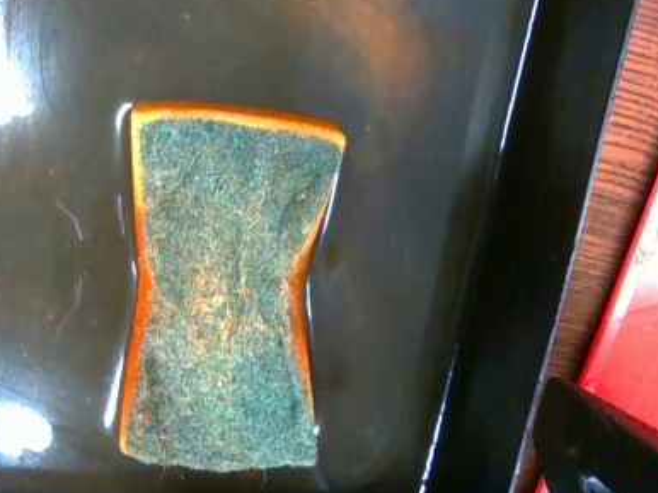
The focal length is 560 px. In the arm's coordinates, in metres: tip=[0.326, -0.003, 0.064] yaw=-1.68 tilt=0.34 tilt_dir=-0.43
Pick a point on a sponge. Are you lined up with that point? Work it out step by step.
Sponge: at (225, 285)
Going straight down, the gripper lands at: (240, 327)
Offset right in the picture ≈ -0.004 m
Offset up in the picture ≈ 0.011 m
Picture right, in the arm's axes = (cos(yaw), sin(yaw)) = (cos(-1.68), sin(-1.68)) = (-0.109, -0.994)
Picture up, in the arm's axes = (-sin(yaw), cos(yaw)) = (0.994, -0.109)
Move = offset right × picture right + offset up × picture up = -0.004 × (-0.109, -0.994) + 0.011 × (0.994, -0.109) = (0.011, 0.003) m
Goal = tip + move = (0.326, -0.003) + (0.011, 0.003) = (0.337, 0.000) m
Length of the move = √(0.011² + 0.003²) = 0.011 m
Lined up (within 0.02 m)? 0.011 < 0.02, so yes
